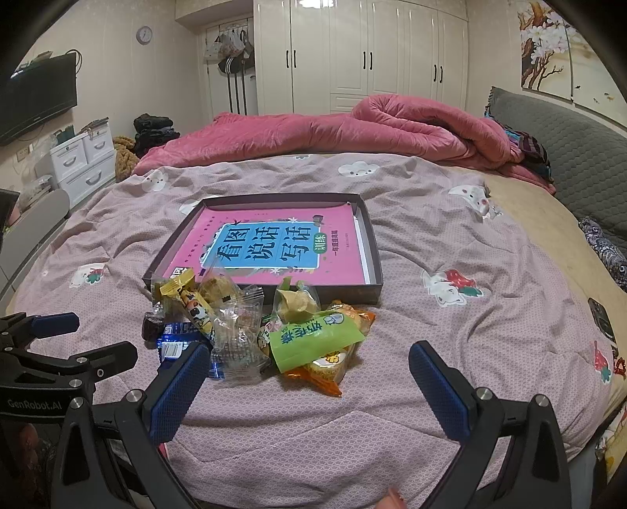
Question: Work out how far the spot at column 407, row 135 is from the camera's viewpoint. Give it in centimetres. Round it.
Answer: 71 centimetres

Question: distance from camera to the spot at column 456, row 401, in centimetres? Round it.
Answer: 6 centimetres

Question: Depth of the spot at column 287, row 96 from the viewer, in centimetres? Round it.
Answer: 209 centimetres

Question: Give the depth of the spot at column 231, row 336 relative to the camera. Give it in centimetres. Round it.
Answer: 19 centimetres

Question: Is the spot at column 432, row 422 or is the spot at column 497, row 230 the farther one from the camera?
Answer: the spot at column 497, row 230

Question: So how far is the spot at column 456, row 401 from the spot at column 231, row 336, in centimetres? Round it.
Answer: 17 centimetres

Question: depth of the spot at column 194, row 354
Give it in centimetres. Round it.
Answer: 9 centimetres

